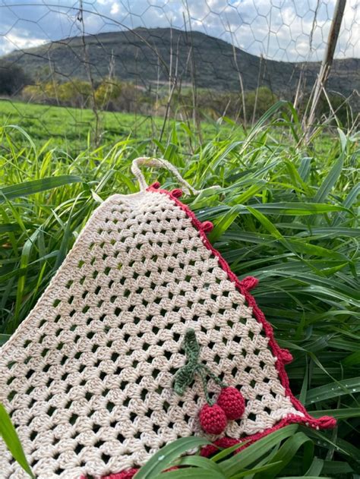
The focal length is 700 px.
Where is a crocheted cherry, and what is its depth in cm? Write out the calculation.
Position in the image: (232, 402)
Edge pixels: (225, 387), (238, 418)
Size in the image = sqrt((238 - 225)^2 + (418 - 387)^2) = 34 px
Real size: about 2.3 cm
Depth = focal length * real size / size in the image = 700 * 2.3 / 34 = 47.4 cm
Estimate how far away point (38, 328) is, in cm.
49.9
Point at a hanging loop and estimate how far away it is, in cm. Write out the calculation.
Position in the image: (158, 165)
Edge pixels: (132, 163), (199, 190)
Size in the image = sqrt((199 - 132)^2 + (190 - 163)^2) = 72 px
Real size: about 6.7 cm
Depth = focal length * real size / size in the image = 700 * 6.7 / 72 = 65.1 cm
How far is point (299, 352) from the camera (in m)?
0.528
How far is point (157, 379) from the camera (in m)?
0.476
